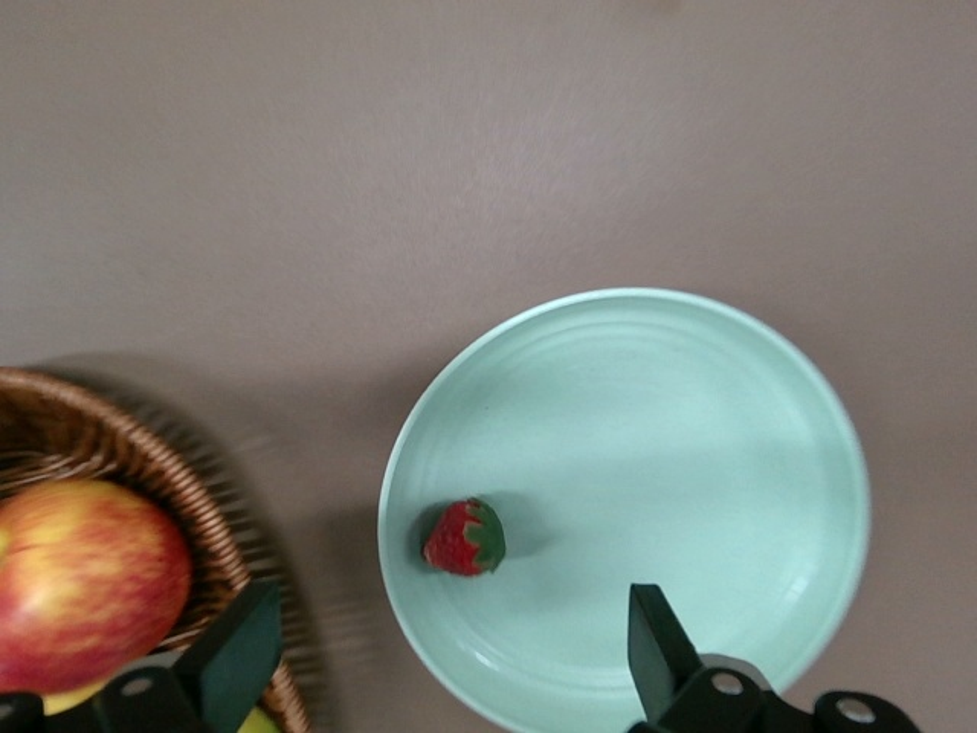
Sideways and up-down adjustment to point the claw at the pale mint-green plate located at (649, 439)? Use a full sentence.

The offset is 3.1 inches to the right and 1.0 inches up.

How much further along its pointing direction must the tool tip go to reach the level of the pale mint-green plate? Tell me briefly.

3.7 inches or so.

Ignoring left-right and up-down, how far ahead of the fingers along the approach axis is the red strawberry? Tell me briefly.

Close to 2.6 inches.

